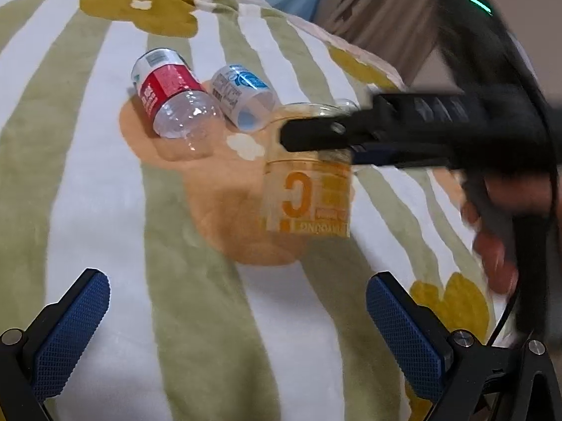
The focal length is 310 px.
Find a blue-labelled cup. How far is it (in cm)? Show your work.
Location: (244, 96)
Opposite edges: (225, 116), (259, 78)
Size in pixels = √((259 - 225)² + (116 - 78)²) = 51 px
Physical size ≈ 6.0 cm
Distance from the camera = focal length · physical size / size in pixels = 310 · 6.0 / 51 = 36.5 cm
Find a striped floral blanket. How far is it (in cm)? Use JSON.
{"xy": [40, 190], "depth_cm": 19.4}
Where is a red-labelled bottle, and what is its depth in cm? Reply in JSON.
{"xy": [174, 101], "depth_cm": 26.5}
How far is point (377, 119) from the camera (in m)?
0.114
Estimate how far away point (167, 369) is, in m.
0.154
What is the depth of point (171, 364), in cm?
15.7
